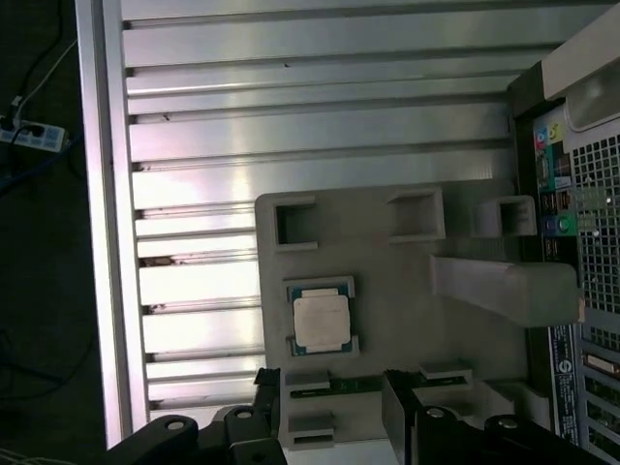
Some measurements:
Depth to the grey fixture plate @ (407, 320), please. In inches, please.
Maybe 12.4 in.
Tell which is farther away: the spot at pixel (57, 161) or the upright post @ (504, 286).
The spot at pixel (57, 161) is farther.
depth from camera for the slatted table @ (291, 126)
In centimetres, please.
I'd say 31.8 cm.
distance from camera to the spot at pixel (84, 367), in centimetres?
It's about 110.8 cm away.
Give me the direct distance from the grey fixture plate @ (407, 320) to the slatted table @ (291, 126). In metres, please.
They're about 0.187 m apart.
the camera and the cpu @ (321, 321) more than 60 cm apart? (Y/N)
N
